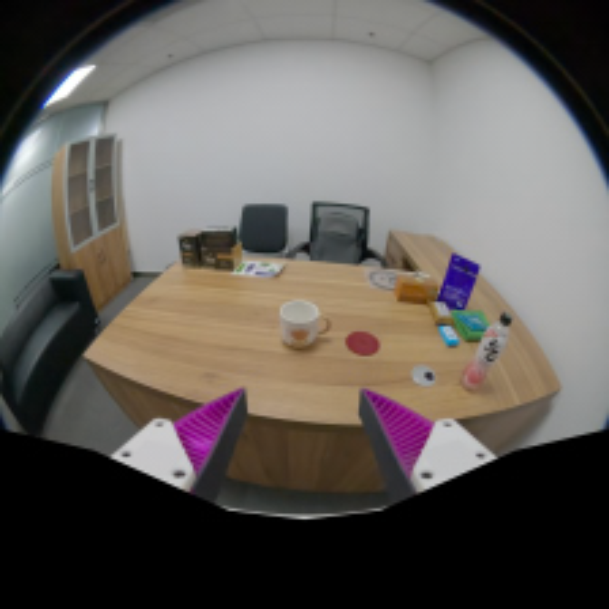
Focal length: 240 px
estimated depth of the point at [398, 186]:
68 inches
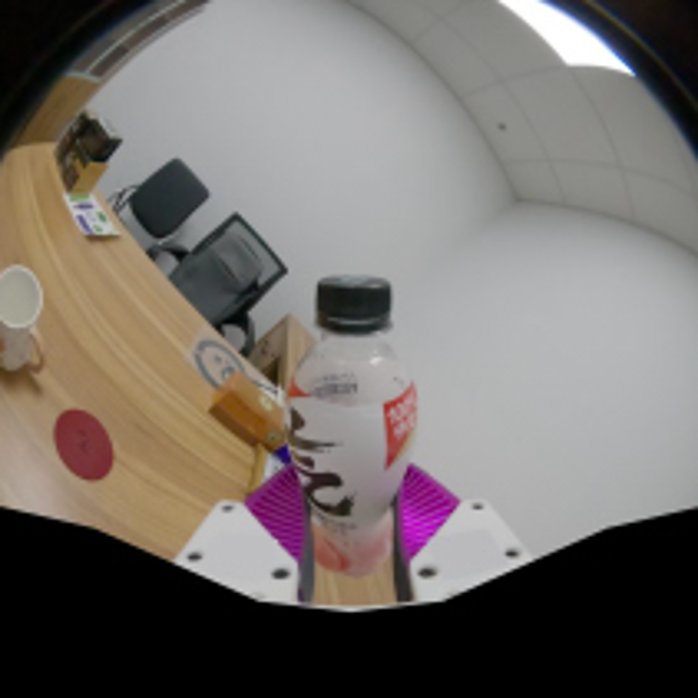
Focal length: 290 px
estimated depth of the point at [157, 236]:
46 inches
